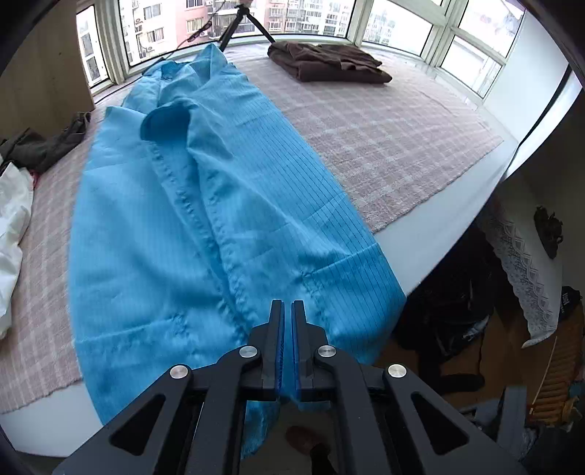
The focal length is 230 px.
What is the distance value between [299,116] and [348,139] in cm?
8.1

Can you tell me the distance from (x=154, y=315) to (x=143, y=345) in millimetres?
26

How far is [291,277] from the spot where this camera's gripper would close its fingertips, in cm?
4.0

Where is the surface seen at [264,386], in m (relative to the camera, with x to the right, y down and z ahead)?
(-0.008, 0.046, 0.064)

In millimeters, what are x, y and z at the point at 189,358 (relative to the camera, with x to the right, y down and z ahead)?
(-73, 81, 139)

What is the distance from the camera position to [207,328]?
15.0 cm

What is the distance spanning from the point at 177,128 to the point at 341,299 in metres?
0.240

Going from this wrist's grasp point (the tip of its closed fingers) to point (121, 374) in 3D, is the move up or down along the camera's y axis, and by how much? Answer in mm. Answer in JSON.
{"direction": "down", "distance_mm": 66}

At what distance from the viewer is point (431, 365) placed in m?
0.525

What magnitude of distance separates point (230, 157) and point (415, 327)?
636 mm

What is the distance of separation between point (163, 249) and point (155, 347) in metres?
0.079

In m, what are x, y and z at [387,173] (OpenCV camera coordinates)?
(0.127, -0.096, 0.263)

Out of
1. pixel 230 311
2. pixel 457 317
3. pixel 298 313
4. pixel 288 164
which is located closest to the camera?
pixel 298 313

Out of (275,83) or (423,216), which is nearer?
(423,216)

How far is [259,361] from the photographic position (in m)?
0.074

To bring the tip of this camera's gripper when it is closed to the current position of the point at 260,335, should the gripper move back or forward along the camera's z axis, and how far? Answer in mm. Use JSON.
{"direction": "back", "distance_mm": 38}

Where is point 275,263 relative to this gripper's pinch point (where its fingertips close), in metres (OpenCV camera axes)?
(-0.011, -0.022, 0.038)

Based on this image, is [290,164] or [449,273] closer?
[290,164]

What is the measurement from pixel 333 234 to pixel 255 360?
0.136m

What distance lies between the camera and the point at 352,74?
369mm

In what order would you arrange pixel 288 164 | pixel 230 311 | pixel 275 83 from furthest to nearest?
pixel 275 83 → pixel 288 164 → pixel 230 311

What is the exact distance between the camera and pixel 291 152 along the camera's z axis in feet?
0.748

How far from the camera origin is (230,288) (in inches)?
6.16

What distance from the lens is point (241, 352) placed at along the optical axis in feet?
0.247

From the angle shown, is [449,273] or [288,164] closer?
[288,164]

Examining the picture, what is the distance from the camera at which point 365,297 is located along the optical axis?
0.170 meters

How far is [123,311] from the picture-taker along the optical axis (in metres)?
0.144
